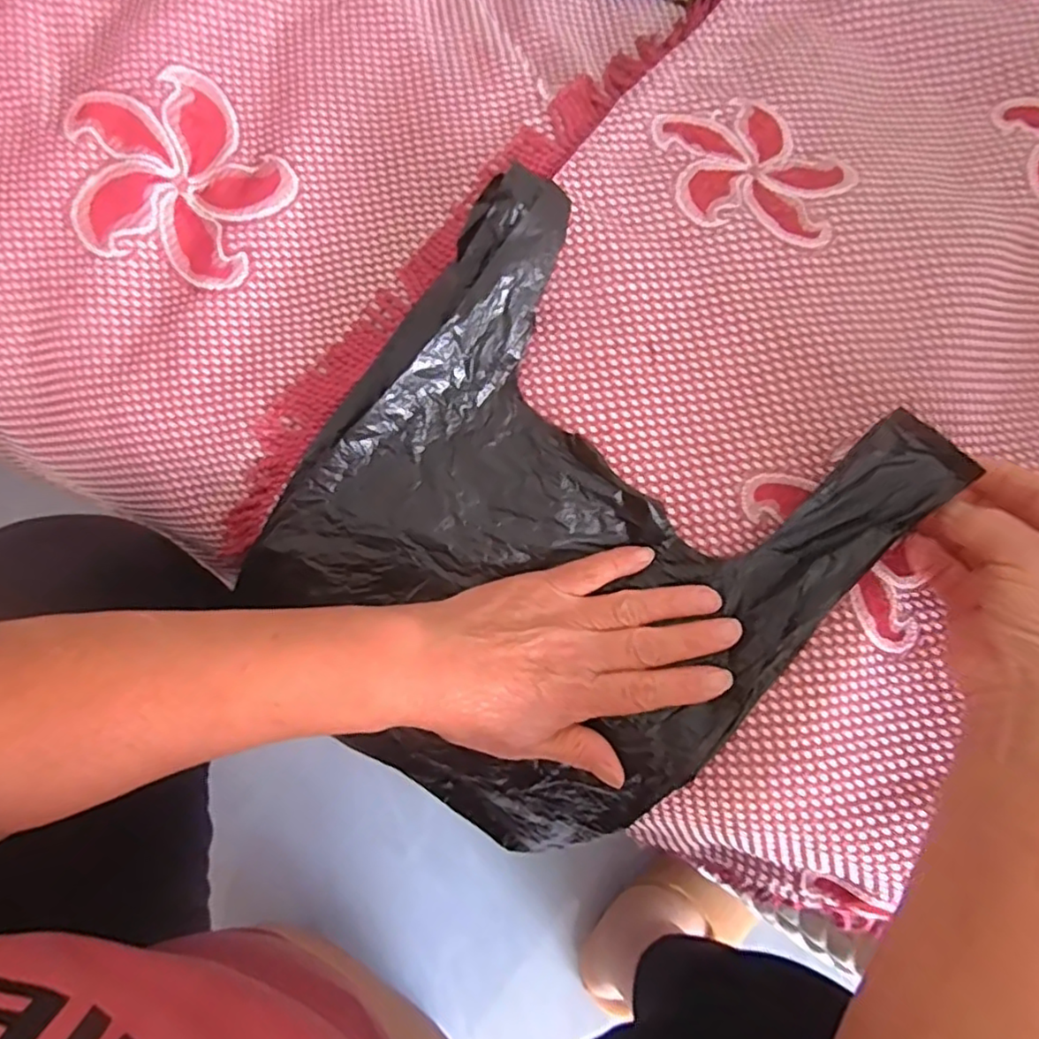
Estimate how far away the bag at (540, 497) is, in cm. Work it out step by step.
Edges: (898, 411), (610, 832)
Real size: about 30.2 cm
Size in pixels = sqrt((898 - 610)^2 + (832 - 411)^2) = 510 px
Focal length: about 630 px
Depth = focal length * real size / size in pixels = 630 * 30.2 / 510 = 37.3 cm
